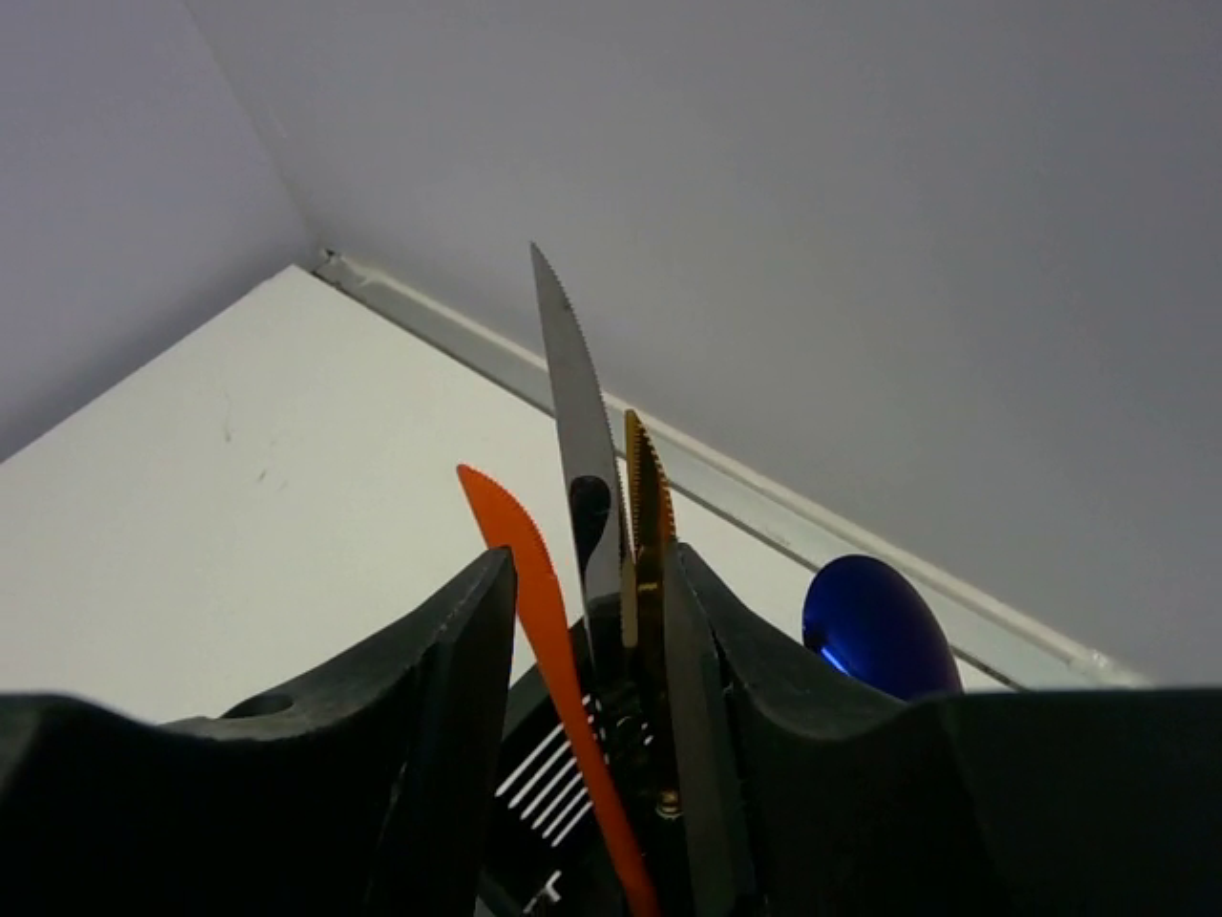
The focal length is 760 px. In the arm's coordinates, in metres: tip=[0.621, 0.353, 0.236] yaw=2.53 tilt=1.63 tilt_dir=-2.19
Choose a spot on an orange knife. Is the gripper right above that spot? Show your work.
Orange knife: at (545, 631)
Where the gripper would land: (634, 720)
Error right in the picture ≈ -0.019 m
Error up in the picture ≈ 0.013 m
Picture right, in the arm's axes = (cos(yaw), sin(yaw)) = (cos(2.53), sin(2.53)) = (-0.819, 0.574)
Picture up, in the arm's axes = (-sin(yaw), cos(yaw)) = (-0.574, -0.819)
Move = error right × picture right + error up × picture up = -0.019 × (-0.819, 0.574) + 0.013 × (-0.574, -0.819) = (0.008, -0.022) m
New position = tip + move = (0.621, 0.353) + (0.008, -0.022) = (0.629, 0.331) m
Distance to move = √(0.008² + (-0.022)²) = 0.023 m
Lined up (within 0.02 m)? 0.023 ≥ 0.02, so no
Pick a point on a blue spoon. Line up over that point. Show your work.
Blue spoon: at (875, 627)
Where the gripper would land: (634, 720)
Error right in the picture ≈ 0.057 m
Error up in the picture ≈ -0.005 m, ignoring height (the point only appears above the landing spot because of the viewpoint)
Picture right, in the arm's axes = (cos(yaw), sin(yaw)) = (cos(2.53), sin(2.53)) = (-0.819, 0.574)
Picture up, in the arm's axes = (-sin(yaw), cos(yaw)) = (-0.574, -0.819)
Move = error right × picture right + error up × picture up = 0.057 × (-0.819, 0.574) + (-0.005) × (-0.574, -0.819) = (-0.044, 0.037) m
New position = tip + move = (0.621, 0.353) + (-0.044, 0.037) = (0.577, 0.390) m
Distance to move = √((-0.044)² + 0.037²) = 0.057 m
Already lined up (within 0.02 m)? 0.057 ≥ 0.02, so no
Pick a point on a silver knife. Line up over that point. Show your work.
Silver knife: at (573, 402)
Where the gripper would land: (634, 720)
Error right in the picture ≈ -0.005 m
Error up in the picture ≈ 0.053 m
Picture right, in the arm's axes = (cos(yaw), sin(yaw)) = (cos(2.53), sin(2.53)) = (-0.819, 0.574)
Picture up, in the arm's axes = (-sin(yaw), cos(yaw)) = (-0.574, -0.819)
Move = error right × picture right + error up × picture up = -0.005 × (-0.819, 0.574) + 0.053 × (-0.574, -0.819) = (-0.026, -0.046) m
New position = tip + move = (0.621, 0.353) + (-0.026, -0.046) = (0.595, 0.307) m
Distance to move = √((-0.026)² + (-0.046)²) = 0.053 m
Already lined up (within 0.02 m)? 0.053 ≥ 0.02, so no
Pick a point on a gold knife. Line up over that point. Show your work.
Gold knife: at (644, 488)
Where the gripper would land: (634, 720)
Error right in the picture ≈ 0.009 m
Error up in the picture ≈ 0.041 m
Picture right, in the arm's axes = (cos(yaw), sin(yaw)) = (cos(2.53), sin(2.53)) = (-0.819, 0.574)
Picture up, in the arm's axes = (-sin(yaw), cos(yaw)) = (-0.574, -0.819)
Move = error right × picture right + error up × picture up = 0.009 × (-0.819, 0.574) + 0.041 × (-0.574, -0.819) = (-0.031, -0.028) m
New position = tip + move = (0.621, 0.353) + (-0.031, -0.028) = (0.590, 0.325) m
Distance to move = √((-0.031)² + (-0.028)²) = 0.042 m
Already lined up (within 0.02 m)? 0.042 ≥ 0.02, so no
